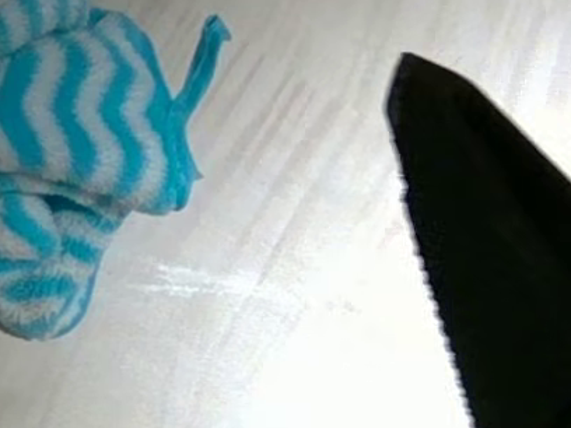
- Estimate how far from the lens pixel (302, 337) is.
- 403 mm.
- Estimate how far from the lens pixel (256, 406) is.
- 392 mm.
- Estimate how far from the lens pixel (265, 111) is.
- 407 mm.
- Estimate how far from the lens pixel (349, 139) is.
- 423 mm.
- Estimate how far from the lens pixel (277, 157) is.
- 407 mm.
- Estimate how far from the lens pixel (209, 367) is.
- 385 mm.
